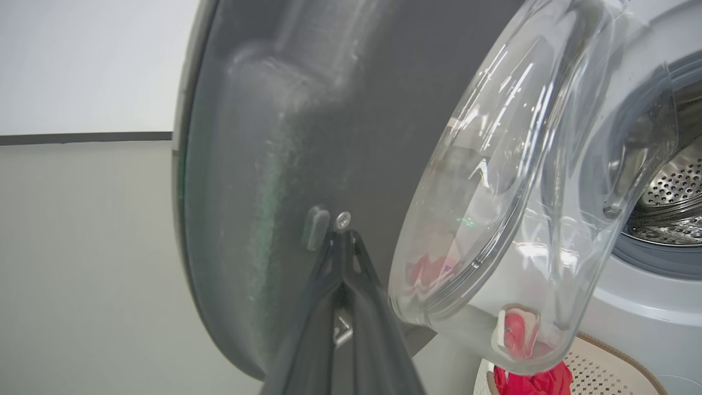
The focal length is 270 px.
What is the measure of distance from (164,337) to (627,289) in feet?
2.703

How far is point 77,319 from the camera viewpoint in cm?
50.7

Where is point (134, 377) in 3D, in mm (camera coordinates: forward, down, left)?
(454, 320, 369)

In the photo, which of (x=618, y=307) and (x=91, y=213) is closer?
(x=618, y=307)

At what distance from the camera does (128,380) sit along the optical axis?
17.63 inches

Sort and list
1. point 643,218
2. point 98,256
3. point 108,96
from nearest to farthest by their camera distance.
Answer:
point 643,218 < point 98,256 < point 108,96

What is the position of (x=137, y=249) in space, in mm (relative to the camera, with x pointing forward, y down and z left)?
(678, 146, 531)

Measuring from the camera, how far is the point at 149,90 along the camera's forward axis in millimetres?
1045

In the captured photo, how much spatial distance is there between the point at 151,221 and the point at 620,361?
1.091 metres

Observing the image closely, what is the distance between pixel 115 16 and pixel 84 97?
30.6 centimetres

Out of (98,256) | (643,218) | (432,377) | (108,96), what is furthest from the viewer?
(108,96)

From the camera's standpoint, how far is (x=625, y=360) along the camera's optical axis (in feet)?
1.409

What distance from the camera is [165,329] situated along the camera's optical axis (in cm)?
52.6

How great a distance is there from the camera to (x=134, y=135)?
1092mm

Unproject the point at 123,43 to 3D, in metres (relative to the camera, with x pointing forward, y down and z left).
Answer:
(0.935, -0.532, 0.799)

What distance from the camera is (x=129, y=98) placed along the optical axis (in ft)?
3.368

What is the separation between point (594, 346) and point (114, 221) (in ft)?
3.753

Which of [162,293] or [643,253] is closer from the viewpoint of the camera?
[643,253]

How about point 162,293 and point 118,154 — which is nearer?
point 162,293

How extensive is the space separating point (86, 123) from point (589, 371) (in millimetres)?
1623

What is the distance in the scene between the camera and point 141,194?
0.856m

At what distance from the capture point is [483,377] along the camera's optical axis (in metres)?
0.415

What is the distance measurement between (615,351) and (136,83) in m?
1.549
